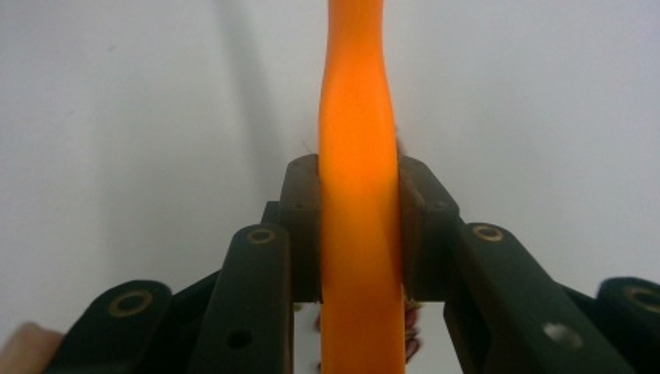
How far do you reckon pixel 55,281 is from pixel 19,119? In centimetres, please.
9.2cm
How far apart are pixel 296,21 and the orange brush handle at 358,203 in real space, point to point? In centimetres, please.
17.5cm
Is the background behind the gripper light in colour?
Yes, the background is a pale, whitish surface.
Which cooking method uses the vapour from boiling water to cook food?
Steaming.
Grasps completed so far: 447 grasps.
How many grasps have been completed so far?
A total of 447 grasps have been completed so far.
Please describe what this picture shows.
A dark, jointed two-jaw gripper holds a long, smooth orange object against a pale background.
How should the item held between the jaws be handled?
It should be held firmly and evenly from both sides so that it does not twist or slip.
